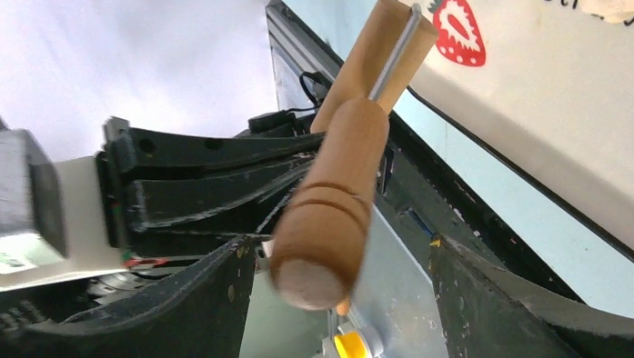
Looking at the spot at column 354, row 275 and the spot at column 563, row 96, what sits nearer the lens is the spot at column 354, row 275.
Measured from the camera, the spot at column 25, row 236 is 5 in away.
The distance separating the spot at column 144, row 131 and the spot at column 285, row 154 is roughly 3 in.
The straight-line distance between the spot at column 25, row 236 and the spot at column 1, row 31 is 23 in.
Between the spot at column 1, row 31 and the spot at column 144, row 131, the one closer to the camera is the spot at column 144, row 131.
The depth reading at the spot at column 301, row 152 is 9 in.
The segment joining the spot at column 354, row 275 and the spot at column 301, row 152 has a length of 4 in.
